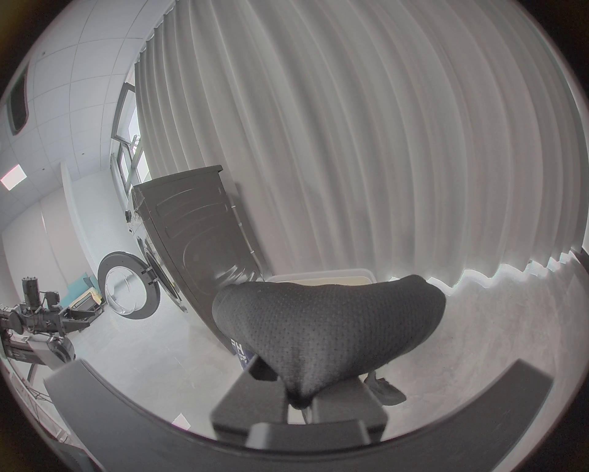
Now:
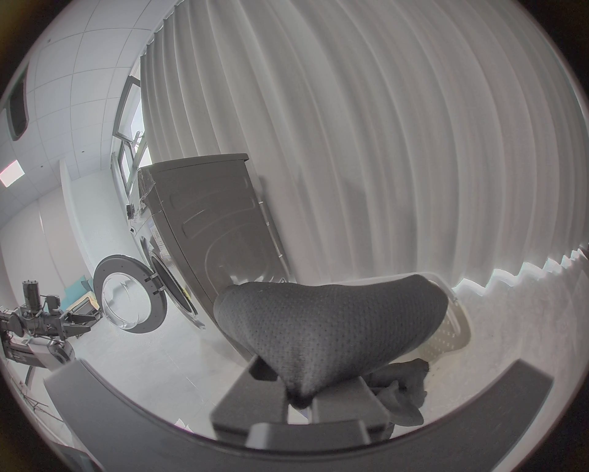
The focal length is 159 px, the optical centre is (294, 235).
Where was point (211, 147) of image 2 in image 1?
[196, 155]
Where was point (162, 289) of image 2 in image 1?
[156, 280]
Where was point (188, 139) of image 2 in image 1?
[177, 146]
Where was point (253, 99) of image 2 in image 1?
[229, 113]
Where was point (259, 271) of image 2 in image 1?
[229, 265]
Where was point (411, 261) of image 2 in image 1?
[371, 257]
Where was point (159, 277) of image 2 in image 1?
[153, 269]
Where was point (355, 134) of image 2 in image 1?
[310, 144]
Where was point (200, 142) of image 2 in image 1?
[187, 149]
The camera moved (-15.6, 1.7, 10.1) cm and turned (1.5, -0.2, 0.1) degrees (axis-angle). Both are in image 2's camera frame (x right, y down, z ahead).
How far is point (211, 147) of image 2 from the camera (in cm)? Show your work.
In image 1: (196, 155)
Lens distortion: too large to triangulate
Estimated depth ≈ 80.1 cm
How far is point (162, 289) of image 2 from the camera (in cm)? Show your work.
In image 1: (156, 280)
Lens distortion: too large to triangulate
Estimated depth ≈ 64.8 cm
